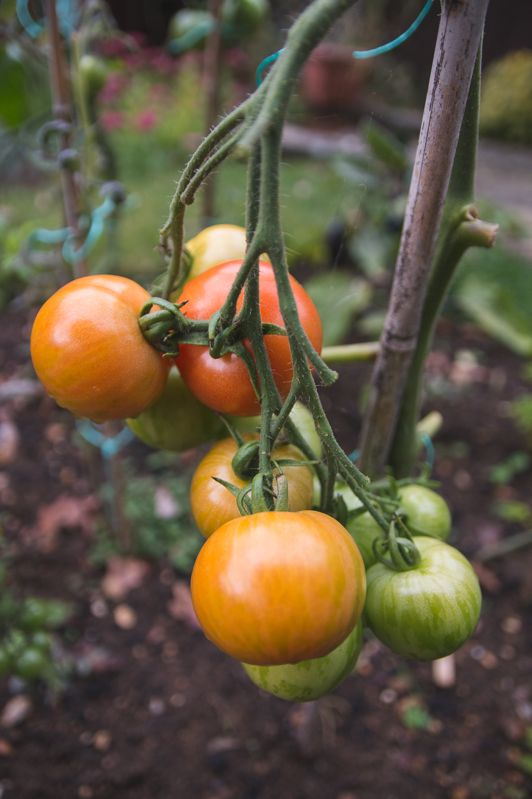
Q1. Grasp planning: width of the green unripe tomato at [424, 602]? Round it. Answer in a sentence.
A1. The width across the green unripe tomato at [424, 602] works out to 2 in.

Q2. would the red ripe tomato at [278, 587] be more than 4 in across
A2. nope

